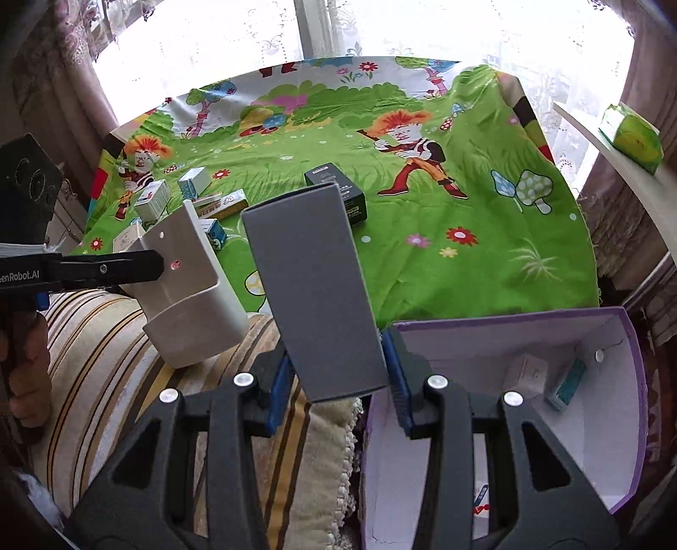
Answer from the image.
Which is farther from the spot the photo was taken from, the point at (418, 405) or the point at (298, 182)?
point at (298, 182)

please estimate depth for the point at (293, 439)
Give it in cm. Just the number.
11.6

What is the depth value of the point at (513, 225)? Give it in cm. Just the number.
24.7

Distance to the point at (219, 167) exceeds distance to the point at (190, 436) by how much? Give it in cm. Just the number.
37.7

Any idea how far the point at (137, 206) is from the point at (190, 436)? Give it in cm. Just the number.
42.8

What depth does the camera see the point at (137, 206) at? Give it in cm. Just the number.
33.1

